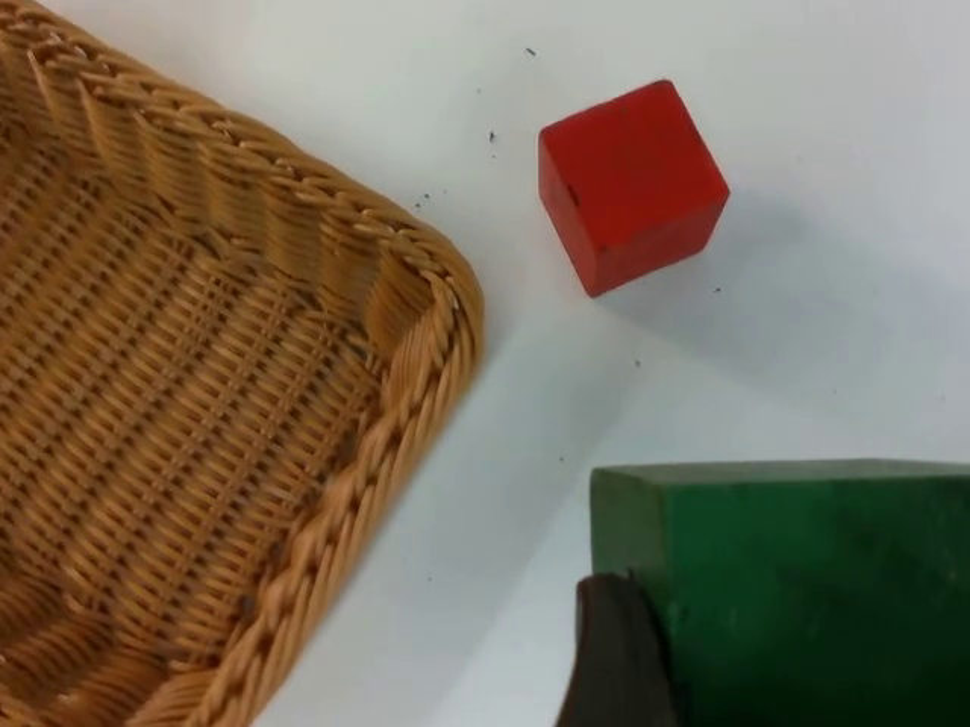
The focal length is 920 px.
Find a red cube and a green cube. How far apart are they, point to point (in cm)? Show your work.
Red cube: at (632, 187), depth ≈ 30.7 cm
Green cube: at (790, 591), depth ≈ 10.1 cm
Offset across the image ≈ 9.1 cm
Depth offset = 30.7 - 10.1 = 20.6 cm
Total distance = sqrt(offset across the image^2 + depth offset^2) = sqrt(9.1^2 + 20.6^2) = 22.5 cm
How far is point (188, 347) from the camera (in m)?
0.345
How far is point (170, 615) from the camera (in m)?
0.322
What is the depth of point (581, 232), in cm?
31.4
